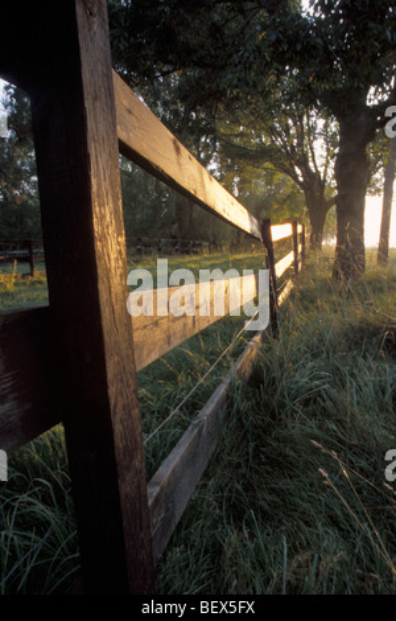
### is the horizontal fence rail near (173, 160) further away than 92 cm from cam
yes

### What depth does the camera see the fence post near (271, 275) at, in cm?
The fence post near (271, 275) sits 383.6 cm from the camera.

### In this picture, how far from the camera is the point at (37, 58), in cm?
In this image, the depth of the point at (37, 58) is roughly 100.8 cm.

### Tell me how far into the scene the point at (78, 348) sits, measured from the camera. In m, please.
The point at (78, 348) is at a depth of 1.100 m.

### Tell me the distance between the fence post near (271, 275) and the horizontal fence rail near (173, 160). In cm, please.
The segment joining the fence post near (271, 275) and the horizontal fence rail near (173, 160) has a length of 249.2 cm.

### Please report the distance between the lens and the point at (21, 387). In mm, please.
The z-distance from the camera to the point at (21, 387) is 1022 mm.

